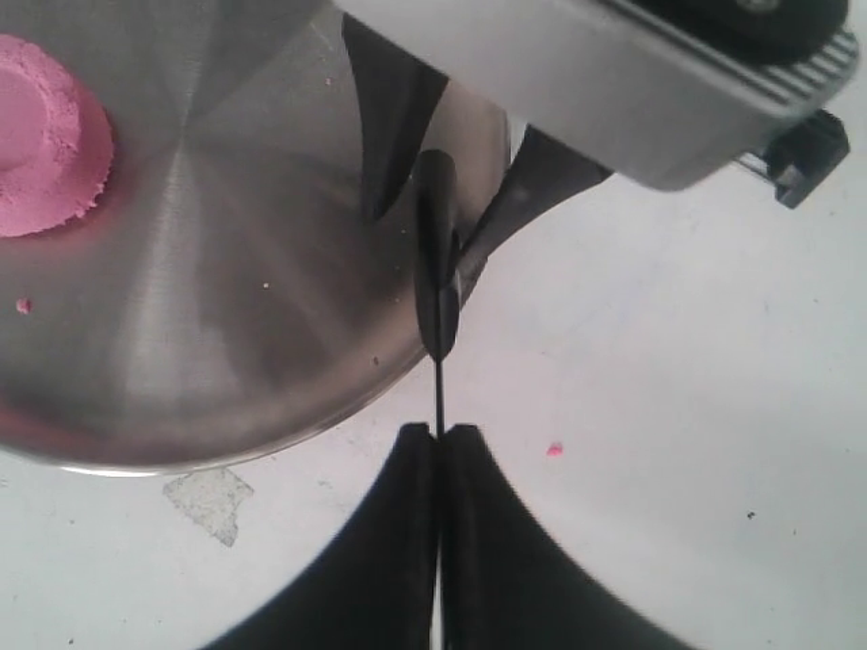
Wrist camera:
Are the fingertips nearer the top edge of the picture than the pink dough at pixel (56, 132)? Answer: no
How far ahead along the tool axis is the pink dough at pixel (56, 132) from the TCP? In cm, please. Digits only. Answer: 13
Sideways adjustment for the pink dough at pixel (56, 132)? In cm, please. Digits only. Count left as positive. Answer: 13
